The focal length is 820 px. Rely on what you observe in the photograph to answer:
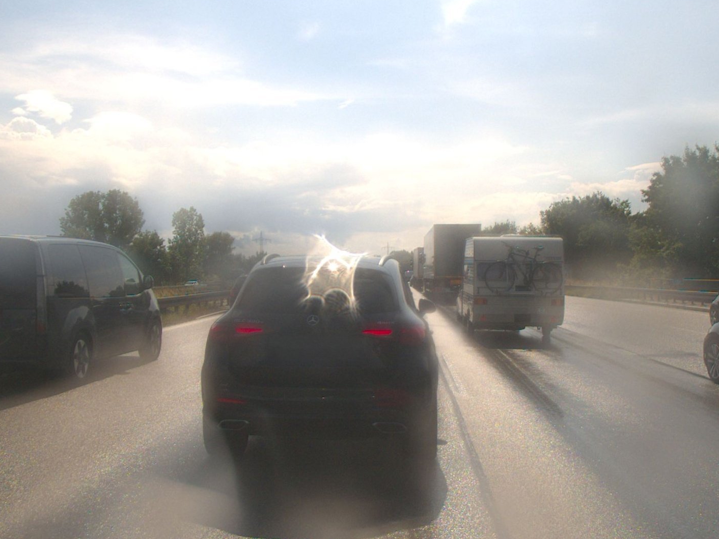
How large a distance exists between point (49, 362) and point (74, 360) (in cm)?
60

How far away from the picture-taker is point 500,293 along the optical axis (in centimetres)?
1893

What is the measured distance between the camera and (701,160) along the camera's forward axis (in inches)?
2021

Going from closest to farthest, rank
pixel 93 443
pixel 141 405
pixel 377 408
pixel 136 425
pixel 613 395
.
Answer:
1. pixel 377 408
2. pixel 93 443
3. pixel 136 425
4. pixel 141 405
5. pixel 613 395

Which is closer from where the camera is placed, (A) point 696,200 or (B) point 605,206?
(A) point 696,200

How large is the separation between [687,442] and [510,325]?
12.2 m

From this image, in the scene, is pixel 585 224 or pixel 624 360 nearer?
pixel 624 360

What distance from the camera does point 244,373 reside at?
5.88 metres

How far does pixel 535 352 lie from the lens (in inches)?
636

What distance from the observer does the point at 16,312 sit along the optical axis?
9969 mm

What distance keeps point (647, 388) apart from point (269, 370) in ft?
22.8

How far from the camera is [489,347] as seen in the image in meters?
19.4

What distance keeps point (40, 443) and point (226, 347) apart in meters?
2.44

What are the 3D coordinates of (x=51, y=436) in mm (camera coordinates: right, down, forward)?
(-2858, 1478, 7653)

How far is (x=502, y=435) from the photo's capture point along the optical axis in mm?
7824

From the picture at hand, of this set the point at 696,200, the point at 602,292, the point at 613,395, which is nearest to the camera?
the point at 613,395

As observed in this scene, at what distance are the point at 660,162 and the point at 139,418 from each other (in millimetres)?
49095

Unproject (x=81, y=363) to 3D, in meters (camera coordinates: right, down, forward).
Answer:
(-3.76, 1.21, 11.13)

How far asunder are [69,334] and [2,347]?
0.91 metres

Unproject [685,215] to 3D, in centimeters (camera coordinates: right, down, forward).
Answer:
(1934, -308, 4875)

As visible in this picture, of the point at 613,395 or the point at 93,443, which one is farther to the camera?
the point at 613,395

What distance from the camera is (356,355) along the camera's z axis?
229 inches

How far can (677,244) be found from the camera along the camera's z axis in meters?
54.2
